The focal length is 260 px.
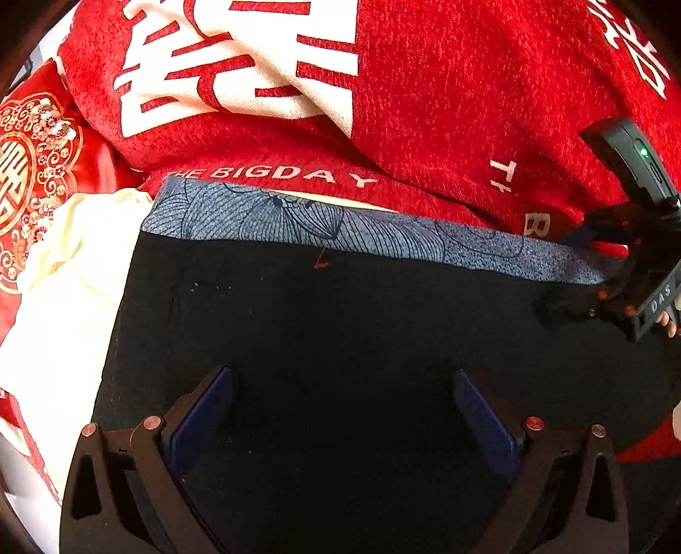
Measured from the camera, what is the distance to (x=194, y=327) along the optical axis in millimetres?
125

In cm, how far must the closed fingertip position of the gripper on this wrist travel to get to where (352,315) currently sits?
2.3

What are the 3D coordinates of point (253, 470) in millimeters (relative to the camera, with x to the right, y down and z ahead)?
(-42, 83, 97)

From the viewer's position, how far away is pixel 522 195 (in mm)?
201

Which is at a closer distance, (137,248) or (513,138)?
(137,248)

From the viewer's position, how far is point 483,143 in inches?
8.56

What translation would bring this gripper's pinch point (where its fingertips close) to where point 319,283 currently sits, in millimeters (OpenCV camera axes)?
(-12, -39, 10)

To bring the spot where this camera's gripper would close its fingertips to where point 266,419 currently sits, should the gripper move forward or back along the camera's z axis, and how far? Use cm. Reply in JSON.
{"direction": "back", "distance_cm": 2.2}

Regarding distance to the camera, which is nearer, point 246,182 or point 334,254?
point 334,254

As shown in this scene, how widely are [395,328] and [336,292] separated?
0.036m

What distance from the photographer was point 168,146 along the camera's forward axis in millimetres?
246

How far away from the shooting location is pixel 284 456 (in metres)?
0.101

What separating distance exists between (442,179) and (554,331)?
16.4 cm

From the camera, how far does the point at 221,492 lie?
0.292 ft

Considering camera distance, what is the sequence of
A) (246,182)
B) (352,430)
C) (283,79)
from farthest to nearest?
(246,182) > (283,79) > (352,430)

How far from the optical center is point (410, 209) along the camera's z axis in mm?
216

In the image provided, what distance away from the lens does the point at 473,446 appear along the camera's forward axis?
10.2cm

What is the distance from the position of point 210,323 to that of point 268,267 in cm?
4.5

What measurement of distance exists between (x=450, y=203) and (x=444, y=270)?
11.3 cm

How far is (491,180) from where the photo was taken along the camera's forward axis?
23.9 centimetres

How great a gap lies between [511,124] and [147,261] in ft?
1.117

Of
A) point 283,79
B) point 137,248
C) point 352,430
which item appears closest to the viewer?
point 352,430

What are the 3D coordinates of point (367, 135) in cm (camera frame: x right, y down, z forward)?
(2.3, -14.4, 21.1)

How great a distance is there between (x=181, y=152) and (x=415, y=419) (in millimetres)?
371

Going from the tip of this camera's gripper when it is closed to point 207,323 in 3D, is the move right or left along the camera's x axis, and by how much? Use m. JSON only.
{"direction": "left", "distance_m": 0.072}

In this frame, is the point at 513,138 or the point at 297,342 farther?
the point at 513,138

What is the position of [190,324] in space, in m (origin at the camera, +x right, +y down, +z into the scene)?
(-0.083, 0.018, 0.125)
